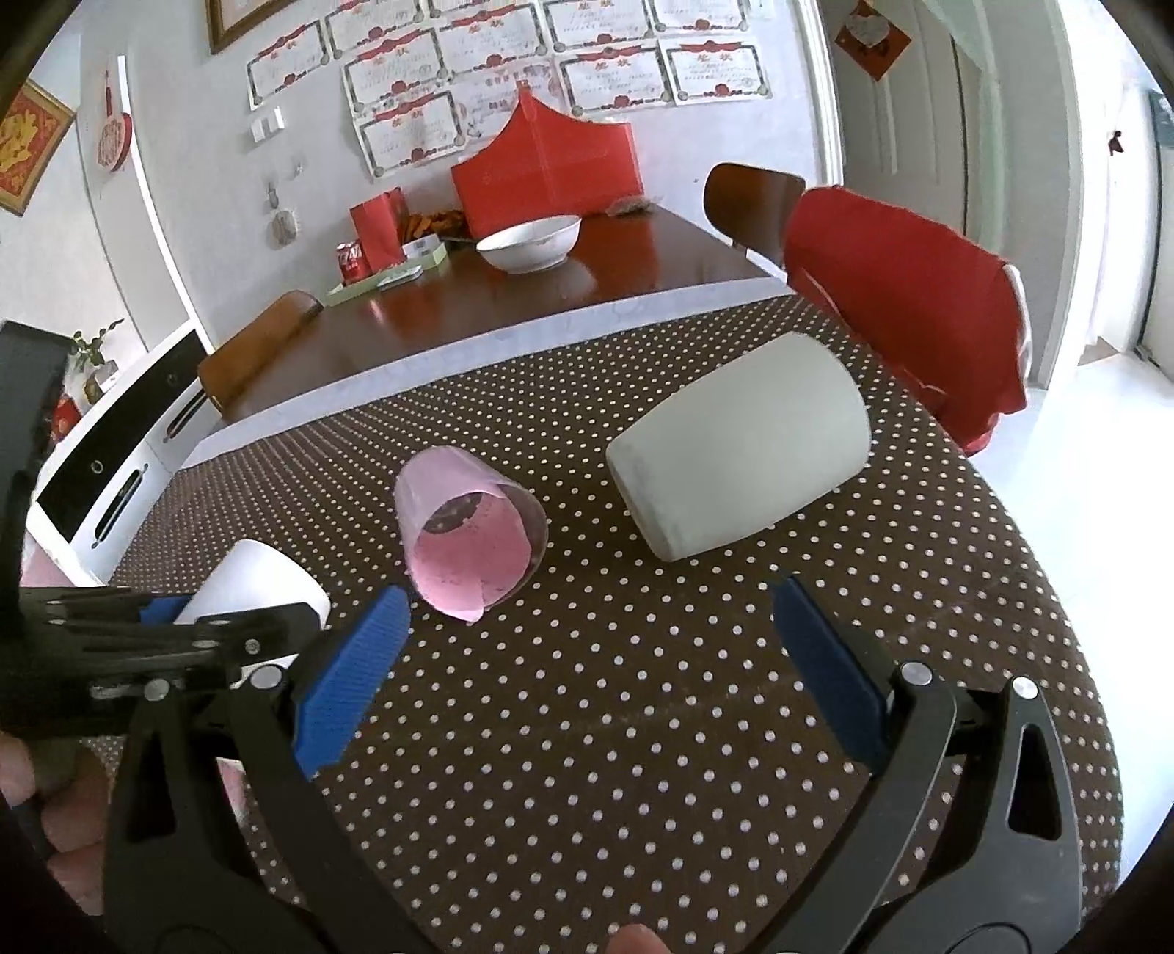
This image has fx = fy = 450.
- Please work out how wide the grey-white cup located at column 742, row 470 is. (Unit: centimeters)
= 7
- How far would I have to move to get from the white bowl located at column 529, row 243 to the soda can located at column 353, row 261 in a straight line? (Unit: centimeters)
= 63
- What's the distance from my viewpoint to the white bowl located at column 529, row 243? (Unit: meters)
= 0.60
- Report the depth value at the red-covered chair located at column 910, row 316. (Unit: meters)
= 0.37
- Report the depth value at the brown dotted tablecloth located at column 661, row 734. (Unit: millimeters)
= 149
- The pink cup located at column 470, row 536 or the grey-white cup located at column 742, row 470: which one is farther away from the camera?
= pink cup
